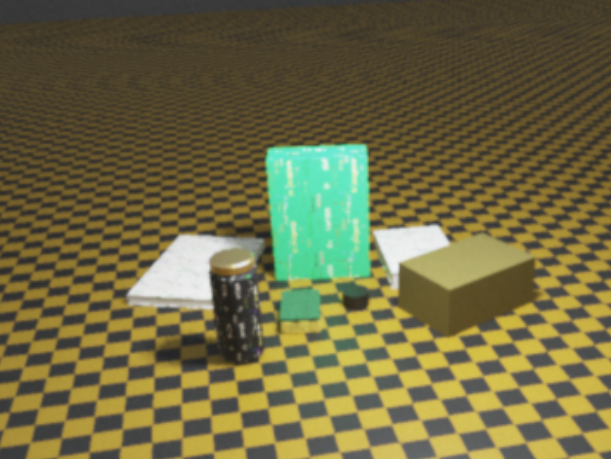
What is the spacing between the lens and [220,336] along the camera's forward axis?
1067mm

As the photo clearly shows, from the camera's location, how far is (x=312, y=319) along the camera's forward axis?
113.6cm

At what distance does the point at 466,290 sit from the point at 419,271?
77 mm

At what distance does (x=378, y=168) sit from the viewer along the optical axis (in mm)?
1820

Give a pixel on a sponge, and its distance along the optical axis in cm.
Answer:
[300,310], 115.6 cm

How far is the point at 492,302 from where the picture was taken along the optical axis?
113.6 centimetres

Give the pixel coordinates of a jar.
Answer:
(236, 305)

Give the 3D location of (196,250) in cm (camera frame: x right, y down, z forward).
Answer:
(-19.3, 3.8, 140.3)

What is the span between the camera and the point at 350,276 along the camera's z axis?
4.286 ft

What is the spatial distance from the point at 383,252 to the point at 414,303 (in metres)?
0.185

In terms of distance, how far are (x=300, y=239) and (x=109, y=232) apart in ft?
1.490

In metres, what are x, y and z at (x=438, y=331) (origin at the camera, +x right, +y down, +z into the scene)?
(0.196, 0.150, 1.123)

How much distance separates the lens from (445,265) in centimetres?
114.6

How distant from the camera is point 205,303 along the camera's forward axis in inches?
48.61

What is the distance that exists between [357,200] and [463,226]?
0.320 meters

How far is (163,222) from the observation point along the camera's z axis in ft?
5.186

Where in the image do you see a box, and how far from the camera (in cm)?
(466,283), 109.2 cm
